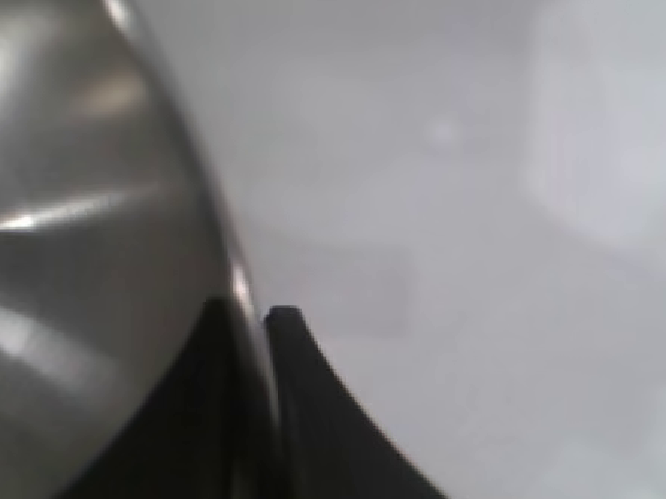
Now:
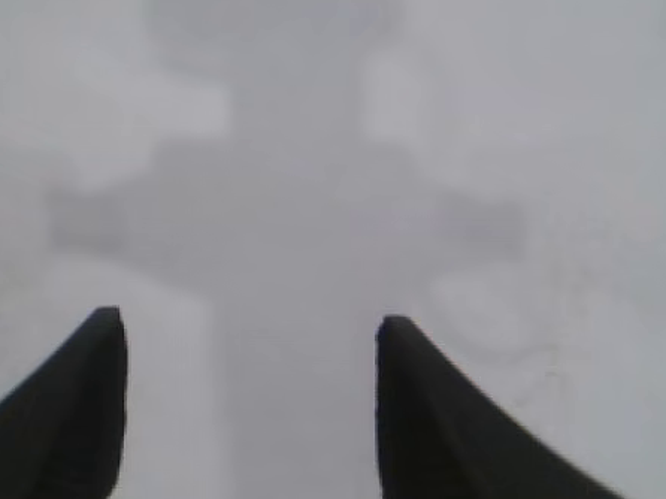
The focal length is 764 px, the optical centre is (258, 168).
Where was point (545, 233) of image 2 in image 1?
out of view
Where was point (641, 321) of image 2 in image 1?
out of view
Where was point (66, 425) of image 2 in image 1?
on the gripper
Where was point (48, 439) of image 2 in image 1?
on the gripper
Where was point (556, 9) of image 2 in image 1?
out of view
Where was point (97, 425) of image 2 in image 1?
on the gripper
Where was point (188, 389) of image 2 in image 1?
out of view
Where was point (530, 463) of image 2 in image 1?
on the gripper
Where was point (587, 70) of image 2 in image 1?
out of view
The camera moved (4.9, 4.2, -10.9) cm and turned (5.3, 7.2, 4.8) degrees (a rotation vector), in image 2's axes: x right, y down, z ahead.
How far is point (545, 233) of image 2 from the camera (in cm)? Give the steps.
Match in image 1: out of view, so can't triangulate
Estimated depth ~ 29.9 cm
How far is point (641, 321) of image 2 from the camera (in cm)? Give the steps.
Match in image 1: out of view, so can't triangulate
Estimated depth ~ 29.9 cm
